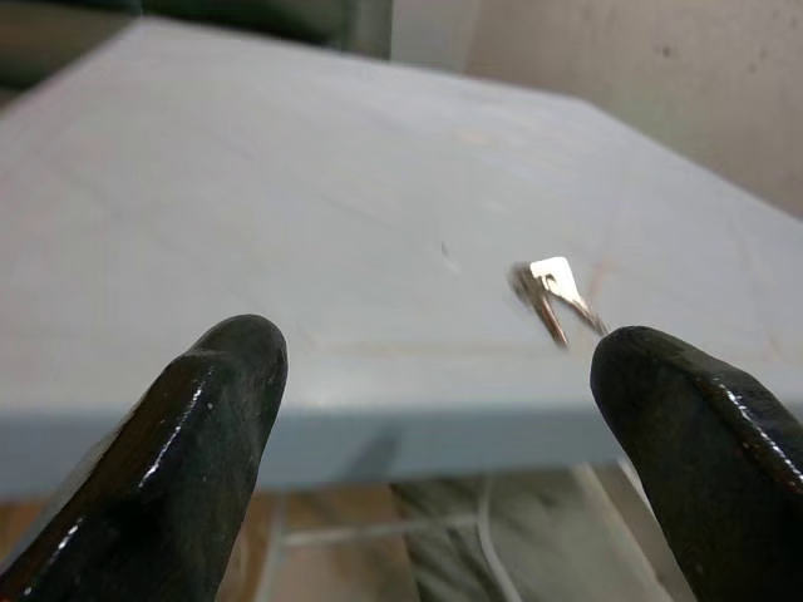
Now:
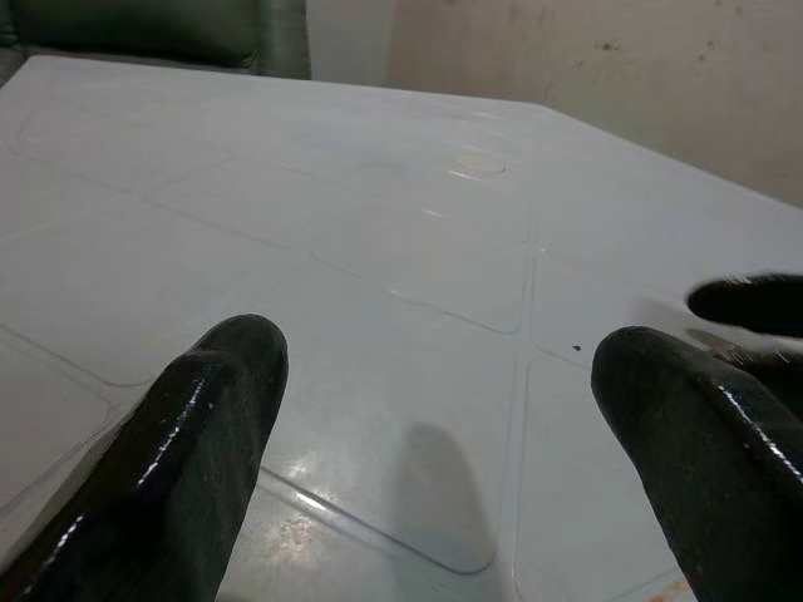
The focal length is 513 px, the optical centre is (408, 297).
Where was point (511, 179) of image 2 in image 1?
[490, 156]
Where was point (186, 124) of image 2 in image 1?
[238, 85]
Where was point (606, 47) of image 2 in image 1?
[665, 51]
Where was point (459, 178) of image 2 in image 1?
[443, 149]
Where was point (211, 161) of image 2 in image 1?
[243, 113]
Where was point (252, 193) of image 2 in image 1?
[262, 138]
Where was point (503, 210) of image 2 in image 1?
[462, 175]
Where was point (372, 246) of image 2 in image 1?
[330, 181]
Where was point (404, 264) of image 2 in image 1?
[347, 195]
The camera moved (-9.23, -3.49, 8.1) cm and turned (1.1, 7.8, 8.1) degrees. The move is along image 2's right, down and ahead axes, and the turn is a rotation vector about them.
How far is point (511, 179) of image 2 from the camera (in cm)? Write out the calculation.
Same point in image 1: (490, 156)
Lens distortion: small
With the camera's turn undone = (490, 156) rotated by (-1.1, -7.8, -8.1) degrees = (400, 163)
Shift in x = 400 − 511 = -111 px
Pixels from centre = 400 − 408 = -8 px
Depth = (focal length × move right − pixels from centre × move ahead) / shift = (513 × (-9.23) − (-8) × 8.1) / (-111) = (-4734.99 − (-64.8)) / (-111) = -4670.19 / (-111) = 42.1 cm
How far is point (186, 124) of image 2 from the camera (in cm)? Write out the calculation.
Same point in image 1: (238, 85)
Lens distortion: small
With the camera's turn undone = (238, 85) rotated by (-1.1, -7.8, -8.1) degrees = (128, 116)
Shift in x = 128 − 186 = -58 px
Pixels from centre = 128 − 408 = -280 px
Depth = (focal length × move right − pixels from centre × move ahead) / shift = (513 × (-9.23) − (-280) × 8.1) / (-58) = (-4734.99 − (-2268)) / (-58) = -2466.99 / (-58) = 42.5 cm
